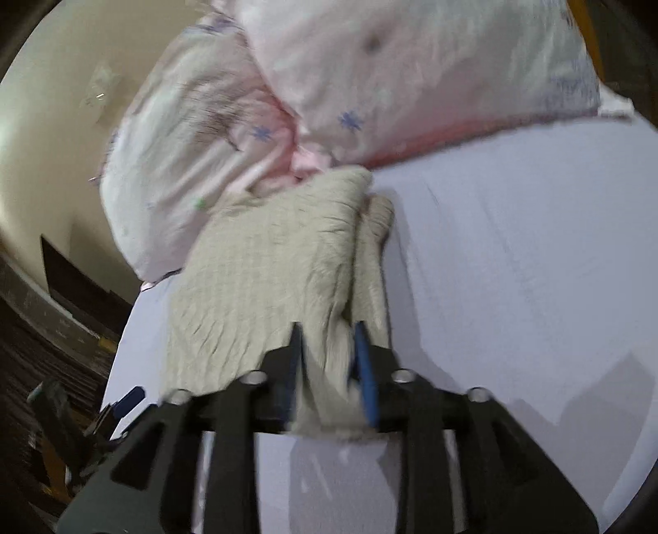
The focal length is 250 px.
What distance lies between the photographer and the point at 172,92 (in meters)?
0.26

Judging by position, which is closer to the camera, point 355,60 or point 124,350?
point 355,60

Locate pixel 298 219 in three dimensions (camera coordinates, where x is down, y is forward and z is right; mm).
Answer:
(-43, 209, -25)

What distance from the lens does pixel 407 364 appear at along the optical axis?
0.14 meters

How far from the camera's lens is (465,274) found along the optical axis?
0.15m

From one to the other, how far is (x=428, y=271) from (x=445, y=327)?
0.147 ft

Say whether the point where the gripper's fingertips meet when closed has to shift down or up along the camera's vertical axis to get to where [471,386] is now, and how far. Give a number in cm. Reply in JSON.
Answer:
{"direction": "down", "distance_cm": 2.7}

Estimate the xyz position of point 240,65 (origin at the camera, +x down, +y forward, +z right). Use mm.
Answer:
(-295, 258, -125)

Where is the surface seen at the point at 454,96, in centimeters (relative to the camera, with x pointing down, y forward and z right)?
(-18.0, 19.2, 13.2)

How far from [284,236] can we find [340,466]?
0.572ft

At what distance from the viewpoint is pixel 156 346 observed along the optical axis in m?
0.35

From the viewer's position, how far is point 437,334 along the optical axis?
5.52 inches

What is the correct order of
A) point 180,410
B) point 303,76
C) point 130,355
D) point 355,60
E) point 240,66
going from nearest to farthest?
point 180,410 → point 355,60 → point 303,76 → point 240,66 → point 130,355

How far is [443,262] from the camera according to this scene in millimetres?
166

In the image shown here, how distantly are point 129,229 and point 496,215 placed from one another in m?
0.64

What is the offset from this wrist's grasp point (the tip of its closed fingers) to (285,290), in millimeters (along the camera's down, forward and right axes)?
(-24, 32, -28)

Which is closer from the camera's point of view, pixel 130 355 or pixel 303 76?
pixel 303 76

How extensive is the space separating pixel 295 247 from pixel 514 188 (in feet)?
0.63

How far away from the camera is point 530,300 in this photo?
11.7 centimetres

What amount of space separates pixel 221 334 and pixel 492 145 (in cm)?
31.5

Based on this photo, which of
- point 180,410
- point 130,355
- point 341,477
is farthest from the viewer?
point 130,355

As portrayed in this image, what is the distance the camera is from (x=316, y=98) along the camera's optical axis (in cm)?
23.7

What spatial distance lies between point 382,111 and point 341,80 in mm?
56

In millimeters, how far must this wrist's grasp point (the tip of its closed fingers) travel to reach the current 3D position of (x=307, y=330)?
13

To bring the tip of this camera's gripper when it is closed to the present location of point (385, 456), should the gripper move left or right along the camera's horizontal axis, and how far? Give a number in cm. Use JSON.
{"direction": "right", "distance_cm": 3.1}

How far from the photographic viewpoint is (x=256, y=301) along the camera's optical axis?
173 mm

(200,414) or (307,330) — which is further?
(307,330)
